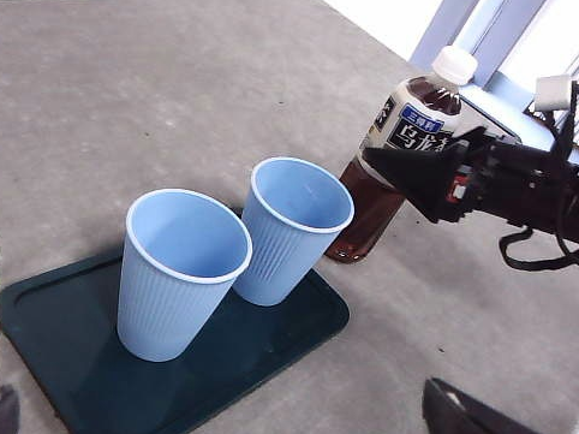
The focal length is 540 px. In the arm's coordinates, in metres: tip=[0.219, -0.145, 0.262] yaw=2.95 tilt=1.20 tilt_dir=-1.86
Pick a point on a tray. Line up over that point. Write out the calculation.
Tray: at (124, 406)
Spot straight below the gripper: below the image
Gap right in the image ≈ -0.014 m
Gap up in the image ≈ 0.141 m
Image right, in the arm's axes = (cos(yaw), sin(yaw)) = (cos(2.95), sin(2.95)) = (-0.982, 0.190)
Image up, in the arm's axes = (-sin(yaw), cos(yaw)) = (-0.190, -0.982)
Move = gap right × image right + gap up × image up = -0.014 × (-0.982, 0.190) + 0.141 × (-0.190, -0.982) = (-0.013, -0.141) m
Goal = tip + move = (0.219, -0.145) + (-0.013, -0.141) = (0.206, -0.286) m
Length of the move = √((-0.013)² + (-0.141)²) = 0.142 m
Lined up already (within 0.02 m)? 0.142 ≥ 0.02, so no
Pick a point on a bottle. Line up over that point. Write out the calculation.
Bottle: at (418, 118)
Spot straight below the gripper: below the image
Gap right in the image ≈ 0.180 m
Gap up in the image ≈ 0.333 m
Image right, in the arm's axes = (cos(yaw), sin(yaw)) = (cos(2.95), sin(2.95)) = (-0.982, 0.190)
Image up, in the arm's axes = (-sin(yaw), cos(yaw)) = (-0.190, -0.982)
Move = gap right × image right + gap up × image up = 0.180 × (-0.982, 0.190) + 0.333 × (-0.190, -0.982) = (-0.240, -0.293) m
Goal = tip + move = (0.219, -0.145) + (-0.240, -0.293) = (-0.021, -0.438) m
Length of the move = √((-0.240)² + (-0.293)²) = 0.379 m
Lined up already (within 0.02 m)? 0.379 ≥ 0.02, so no
